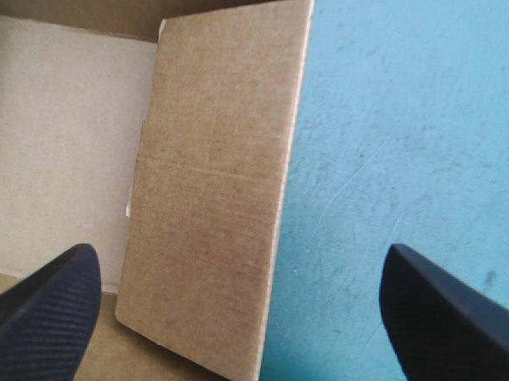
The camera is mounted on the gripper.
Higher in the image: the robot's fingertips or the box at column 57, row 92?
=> The box at column 57, row 92.
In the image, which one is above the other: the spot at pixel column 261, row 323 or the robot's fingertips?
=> The robot's fingertips.
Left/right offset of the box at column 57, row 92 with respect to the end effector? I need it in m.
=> Left by 0.127 m.
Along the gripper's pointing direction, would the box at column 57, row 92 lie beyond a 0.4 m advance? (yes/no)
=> No.
